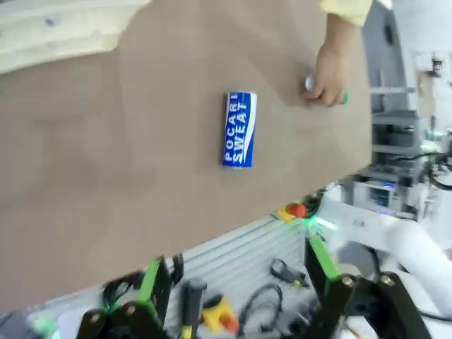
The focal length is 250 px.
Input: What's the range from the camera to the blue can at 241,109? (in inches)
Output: 16 in
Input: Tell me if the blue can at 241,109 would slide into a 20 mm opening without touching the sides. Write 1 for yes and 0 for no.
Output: 0
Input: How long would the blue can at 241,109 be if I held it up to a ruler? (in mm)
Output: 130 mm
